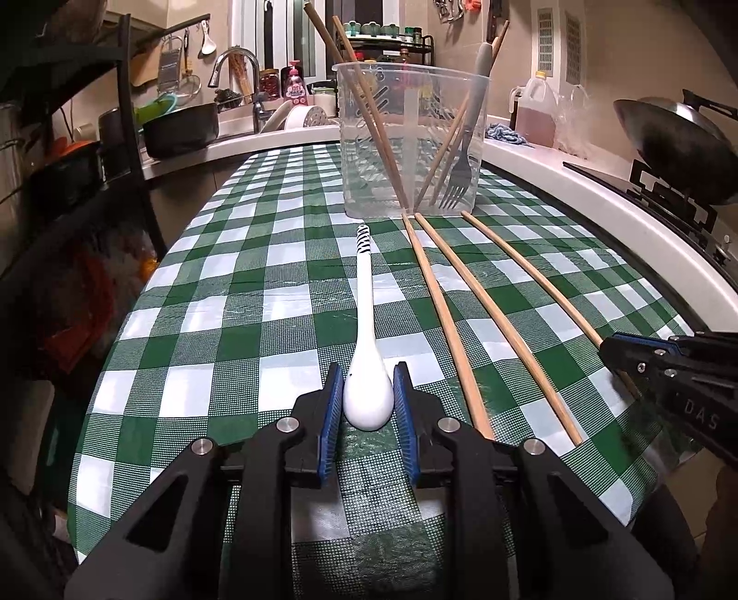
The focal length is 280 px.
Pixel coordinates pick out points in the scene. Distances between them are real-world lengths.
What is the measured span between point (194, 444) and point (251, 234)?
0.222 meters

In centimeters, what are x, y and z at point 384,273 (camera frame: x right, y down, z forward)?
(1.1, -1.9, 19.6)

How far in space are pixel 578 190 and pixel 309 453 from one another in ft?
1.292

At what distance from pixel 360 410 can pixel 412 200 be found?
217mm

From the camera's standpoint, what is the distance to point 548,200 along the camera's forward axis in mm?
341

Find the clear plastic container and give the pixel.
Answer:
(411,139)

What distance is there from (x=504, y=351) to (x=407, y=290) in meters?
0.073

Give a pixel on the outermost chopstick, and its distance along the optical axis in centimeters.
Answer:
(537,275), 19.2 centimeters

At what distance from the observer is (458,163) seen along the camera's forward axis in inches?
9.78

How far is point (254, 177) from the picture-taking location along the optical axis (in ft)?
1.410

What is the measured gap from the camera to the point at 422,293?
7.00 inches

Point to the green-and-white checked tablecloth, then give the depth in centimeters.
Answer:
[258,296], 17.7 centimeters

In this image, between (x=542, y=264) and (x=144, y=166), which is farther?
(x=144, y=166)

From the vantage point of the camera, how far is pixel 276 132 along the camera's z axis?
0.623 metres

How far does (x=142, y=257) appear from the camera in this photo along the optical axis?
638 mm

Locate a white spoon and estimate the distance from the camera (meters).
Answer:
(367,365), 0.123 meters

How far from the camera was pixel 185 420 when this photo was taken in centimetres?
10.5

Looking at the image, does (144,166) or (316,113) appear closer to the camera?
(144,166)

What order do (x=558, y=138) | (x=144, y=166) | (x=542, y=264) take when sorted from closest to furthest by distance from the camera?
(x=542, y=264), (x=144, y=166), (x=558, y=138)

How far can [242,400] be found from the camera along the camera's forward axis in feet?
0.387

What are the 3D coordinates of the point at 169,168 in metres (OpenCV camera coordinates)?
(-0.529, -0.347, 0.552)
